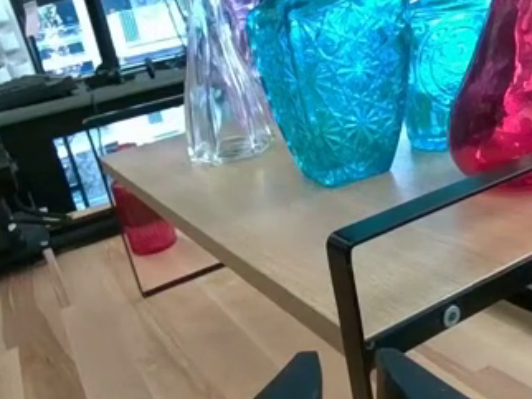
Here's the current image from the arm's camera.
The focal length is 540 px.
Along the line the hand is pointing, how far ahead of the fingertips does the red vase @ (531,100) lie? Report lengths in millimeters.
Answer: 144 mm
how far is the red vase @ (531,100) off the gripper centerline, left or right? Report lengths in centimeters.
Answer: 8.8 cm right
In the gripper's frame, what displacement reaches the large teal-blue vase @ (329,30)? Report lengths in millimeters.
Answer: 4 mm right, 77 mm up, 185 mm forward
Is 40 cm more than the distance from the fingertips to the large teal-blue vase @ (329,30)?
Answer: yes
